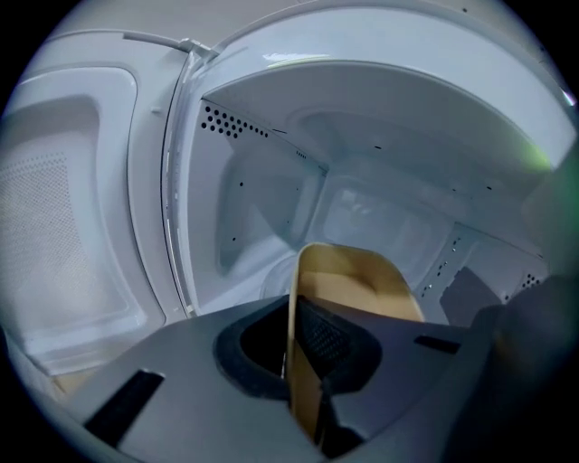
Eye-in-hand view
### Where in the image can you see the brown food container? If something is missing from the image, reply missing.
(362, 284)

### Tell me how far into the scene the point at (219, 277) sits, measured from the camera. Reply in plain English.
About 5.0 inches from the camera.

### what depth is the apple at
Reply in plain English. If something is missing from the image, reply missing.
missing

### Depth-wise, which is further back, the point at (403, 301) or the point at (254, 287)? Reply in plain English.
The point at (254, 287) is the more distant one.

